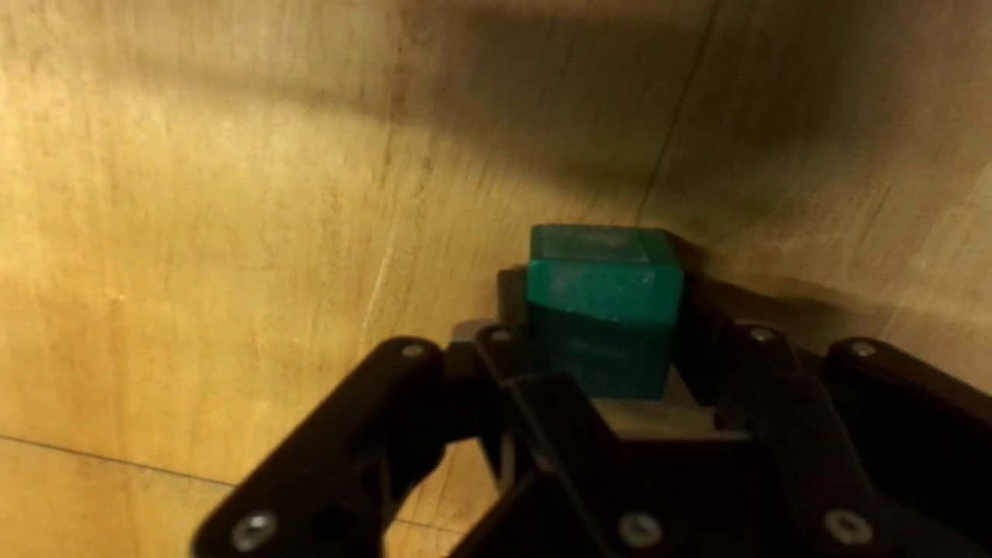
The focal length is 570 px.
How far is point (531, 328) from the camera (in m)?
0.142
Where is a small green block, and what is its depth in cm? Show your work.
Pixel: (604, 311)
Edge pixels: (598, 398), (607, 227)
Size in the image = √((607 - 598)² + (398 - 227)²) = 171 px
Real size ≈ 4.6 cm
Distance from the camera = focal length · real size / size in the image = 570 · 4.6 / 171 = 15.3 cm
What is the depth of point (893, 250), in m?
0.158
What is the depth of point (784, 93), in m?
0.145
